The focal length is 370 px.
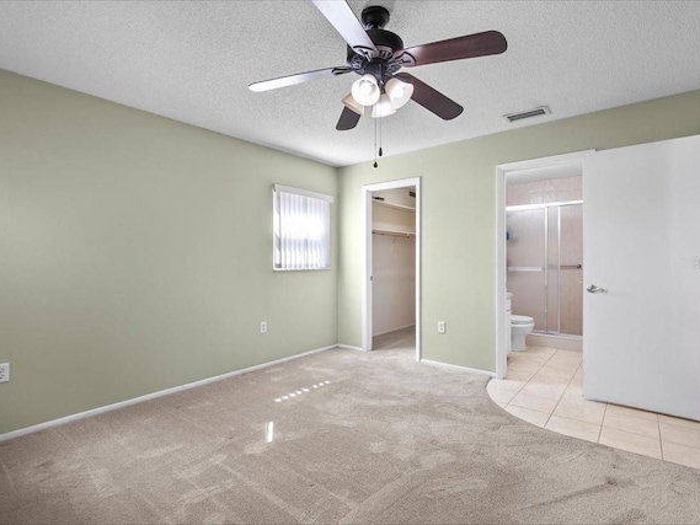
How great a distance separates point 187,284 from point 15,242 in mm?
1242

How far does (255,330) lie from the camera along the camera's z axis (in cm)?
406

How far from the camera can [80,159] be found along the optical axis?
284 cm

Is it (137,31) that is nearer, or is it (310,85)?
(137,31)

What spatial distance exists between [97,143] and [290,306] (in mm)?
2439

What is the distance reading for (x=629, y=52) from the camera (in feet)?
7.28

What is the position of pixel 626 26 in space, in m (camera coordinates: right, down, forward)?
(1.50, -1.28, 1.98)

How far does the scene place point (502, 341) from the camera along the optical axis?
3664 millimetres

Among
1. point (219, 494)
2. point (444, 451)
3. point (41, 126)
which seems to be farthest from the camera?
point (41, 126)

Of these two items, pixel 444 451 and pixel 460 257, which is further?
pixel 460 257

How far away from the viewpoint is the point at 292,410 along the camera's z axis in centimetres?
293

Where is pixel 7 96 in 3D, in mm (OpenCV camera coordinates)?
(-2251, -1094, 2522)

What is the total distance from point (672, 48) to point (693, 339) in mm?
1967

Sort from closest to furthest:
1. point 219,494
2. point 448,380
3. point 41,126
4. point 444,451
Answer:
point 219,494, point 444,451, point 41,126, point 448,380

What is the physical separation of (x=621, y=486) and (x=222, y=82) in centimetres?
345

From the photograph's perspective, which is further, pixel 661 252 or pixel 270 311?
pixel 270 311

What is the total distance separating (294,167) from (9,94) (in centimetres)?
254

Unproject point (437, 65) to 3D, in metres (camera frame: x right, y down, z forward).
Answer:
(0.57, -1.29, 2.42)

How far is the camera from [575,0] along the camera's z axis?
1.79 meters

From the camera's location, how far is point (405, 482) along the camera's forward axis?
1948 mm

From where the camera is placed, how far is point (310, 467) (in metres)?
2.11

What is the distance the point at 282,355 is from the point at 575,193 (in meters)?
4.45

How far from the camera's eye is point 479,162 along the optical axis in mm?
3797
